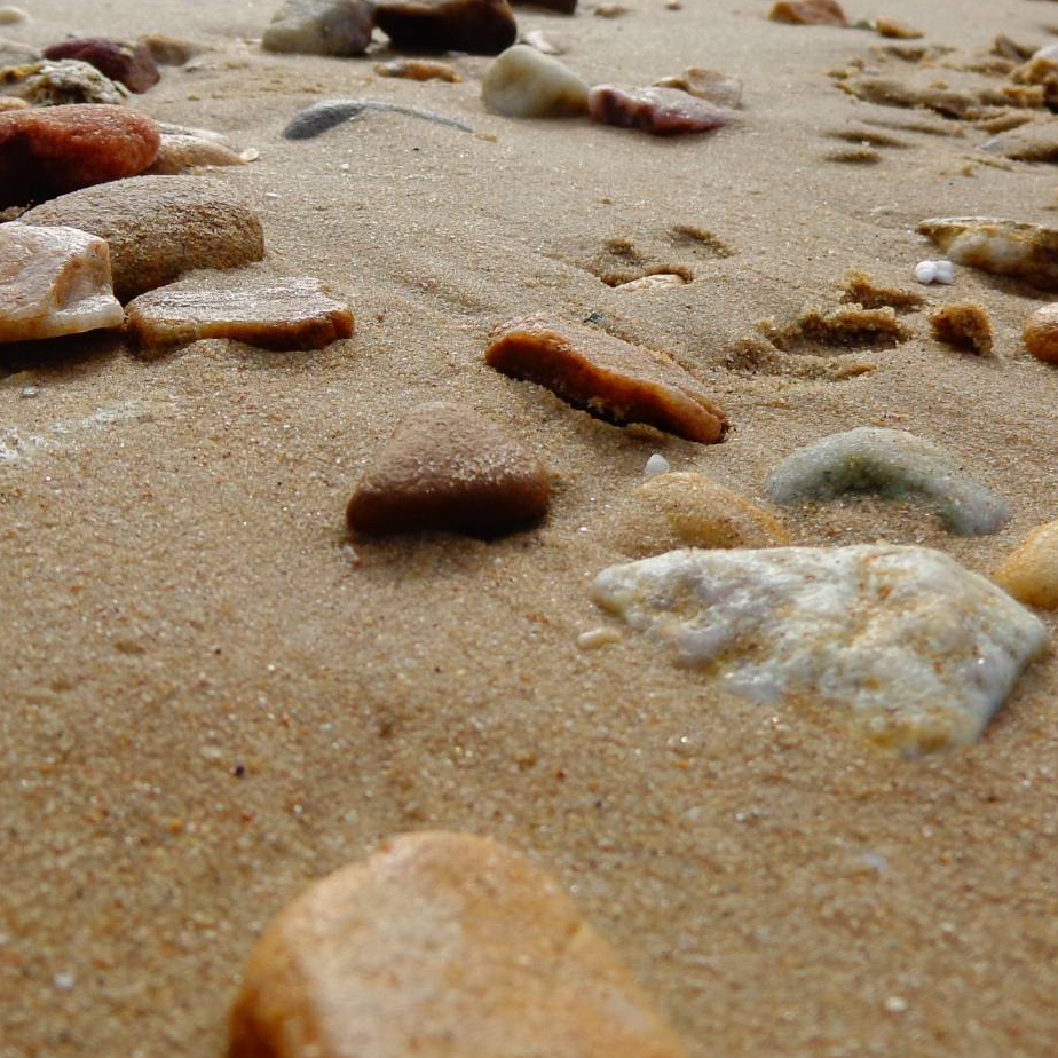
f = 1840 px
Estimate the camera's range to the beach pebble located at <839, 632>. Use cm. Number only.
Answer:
25.0
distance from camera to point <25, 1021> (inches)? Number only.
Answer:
7.7
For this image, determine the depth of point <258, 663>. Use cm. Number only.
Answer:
24.9
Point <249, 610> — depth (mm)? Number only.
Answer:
260
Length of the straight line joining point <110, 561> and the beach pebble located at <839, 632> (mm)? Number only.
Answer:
104
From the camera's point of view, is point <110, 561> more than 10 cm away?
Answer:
yes
